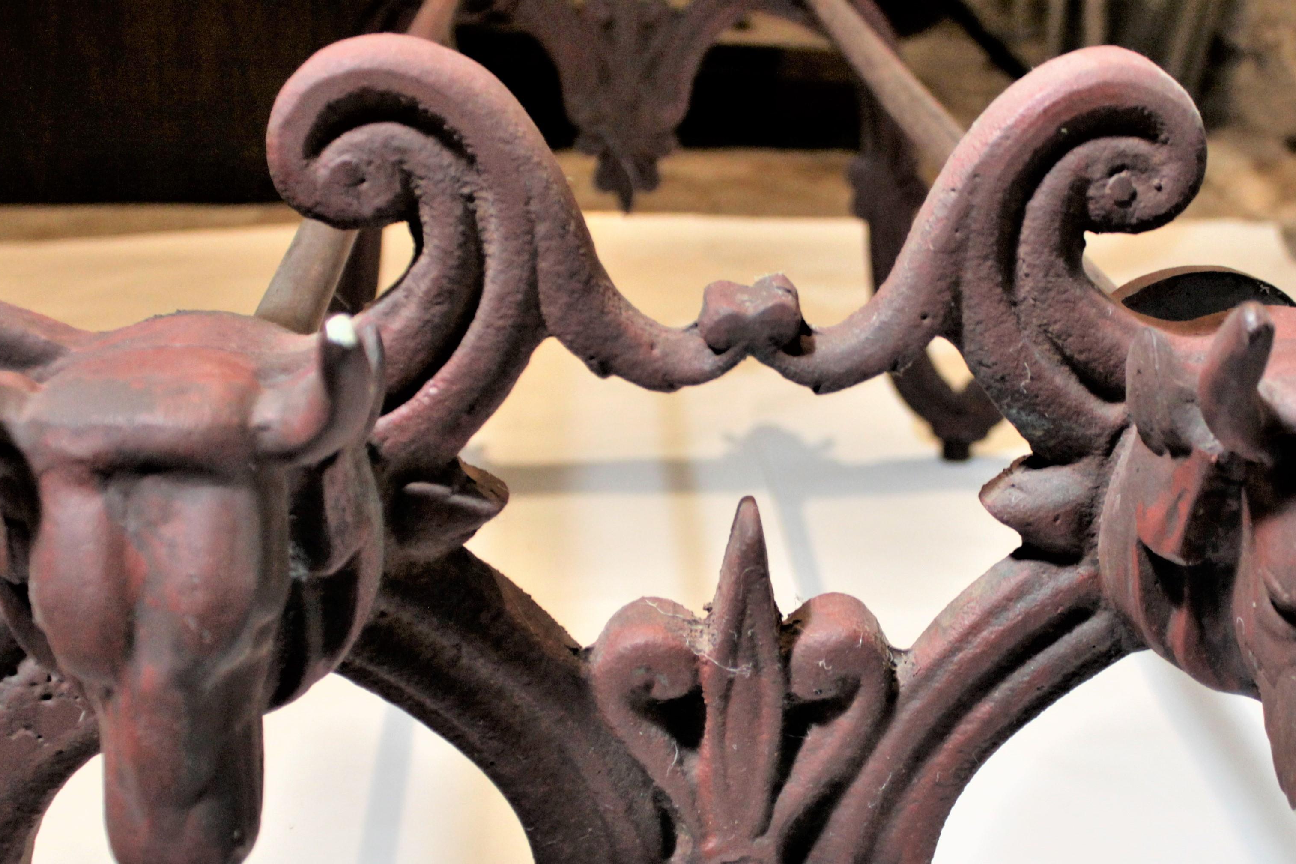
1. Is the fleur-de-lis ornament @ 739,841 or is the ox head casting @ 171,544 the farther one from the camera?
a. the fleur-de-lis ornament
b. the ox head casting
a
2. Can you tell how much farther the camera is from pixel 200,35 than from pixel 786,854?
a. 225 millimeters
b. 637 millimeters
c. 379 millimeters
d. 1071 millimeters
a
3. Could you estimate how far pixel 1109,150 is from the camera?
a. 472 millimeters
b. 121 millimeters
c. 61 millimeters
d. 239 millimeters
a
